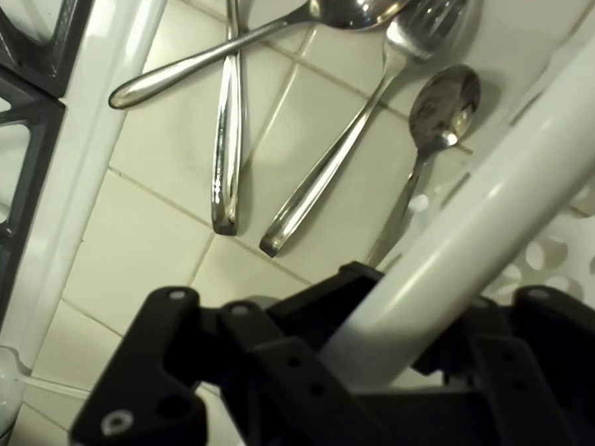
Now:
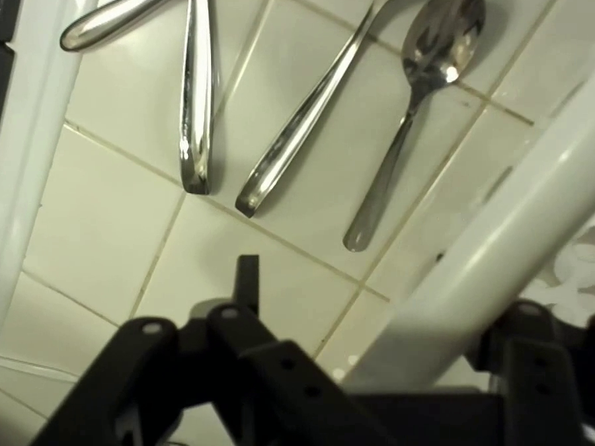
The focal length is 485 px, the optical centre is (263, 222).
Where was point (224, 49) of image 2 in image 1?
[253, 110]
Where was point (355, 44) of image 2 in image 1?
[368, 110]
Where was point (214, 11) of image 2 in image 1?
[245, 79]
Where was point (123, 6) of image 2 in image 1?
[165, 73]
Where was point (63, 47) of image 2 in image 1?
[110, 105]
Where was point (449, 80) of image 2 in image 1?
[449, 143]
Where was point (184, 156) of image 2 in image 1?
[216, 201]
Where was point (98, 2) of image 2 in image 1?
[144, 69]
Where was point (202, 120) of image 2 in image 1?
[232, 171]
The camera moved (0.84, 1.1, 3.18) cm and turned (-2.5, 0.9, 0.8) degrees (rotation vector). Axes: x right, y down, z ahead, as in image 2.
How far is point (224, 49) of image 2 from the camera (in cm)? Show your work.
In image 1: (253, 110)
Lens distortion: small
Without the rotation = (253, 110) rotated by (2.5, -0.9, -0.8) degrees = (243, 88)
Disparity in y = 88 - 49 = 39 px
Pixels from centre = 88 - 222 = -134 px
Depth = (focal length * move down - pixels from centre * move ahead) / disparity = (485 * 1.1 - (-134) * 3.18) / 39 = (533.5 - (-426.12)) / 39 = 959.62 / 39 = 24.6 cm
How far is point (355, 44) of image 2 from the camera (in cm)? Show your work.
In image 1: (368, 110)
Lens distortion: small
Without the rotation = (368, 110) rotated by (2.5, -0.9, -0.8) degrees = (359, 86)
Disparity in y = 86 - 44 = 42 px
Pixels from centre = 86 - 222 = -136 px
Depth = (focal length * move down - pixels from centre * move ahead) / disparity = (485 * 1.1 - (-136) * 3.18) / 42 = (533.5 - (-432.48)) / 42 = 965.98 / 42 = 23.0 cm
